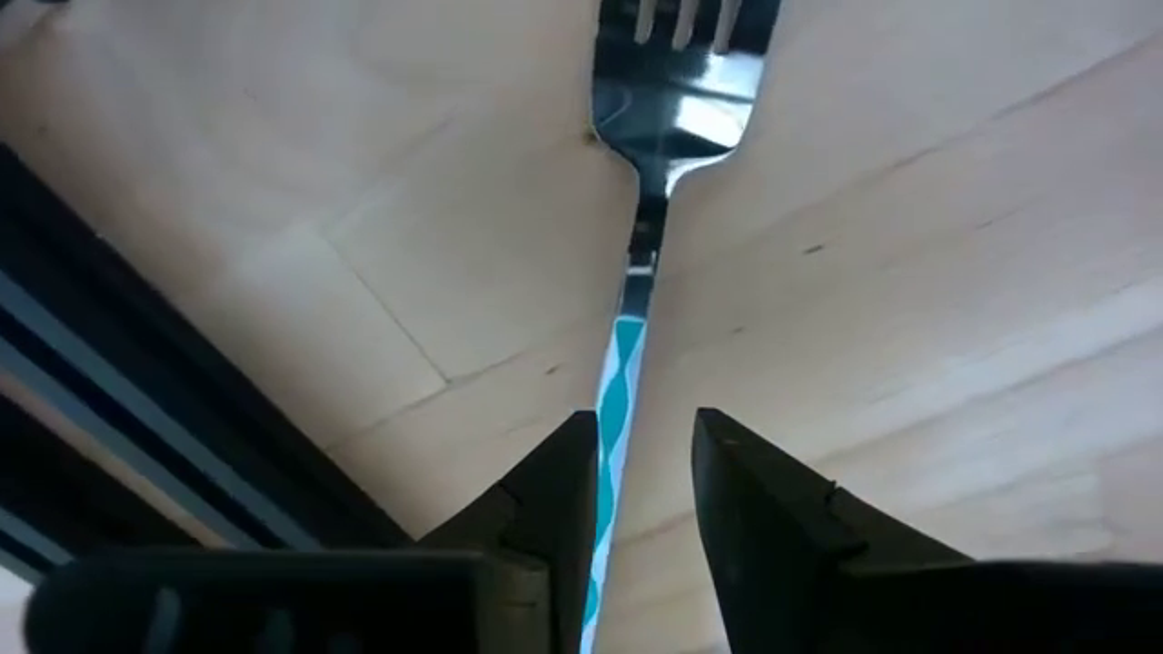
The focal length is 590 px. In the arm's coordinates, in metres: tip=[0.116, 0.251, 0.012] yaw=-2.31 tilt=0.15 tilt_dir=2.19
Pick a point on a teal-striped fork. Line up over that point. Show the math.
Teal-striped fork: pixel (640, 273)
Where the gripper would land: (636, 368)
Offset right in the picture ≈ 0.000 m
Offset up in the picture ≈ 0.022 m
Picture right, in the arm's axes = (cos(yaw), sin(yaw)) = (cos(-2.31), sin(-2.31)) = (-0.674, -0.739)
Picture up, in the arm's axes = (-sin(yaw), cos(yaw)) = (0.739, -0.674)
Move = offset right * picture right + offset up * picture up = 0.000 * (-0.674, -0.739) + 0.022 * (0.739, -0.674) = (0.016, -0.015) m
Target = tip + move = (0.116, 0.251) + (0.016, -0.015) = (0.132, 0.236) m
Distance to move = sqrt(0.016^2 + (-0.015)^2) = 0.022 m
Lined up to begin with (within 0.02 m)? 0.022 >= 0.02, so no
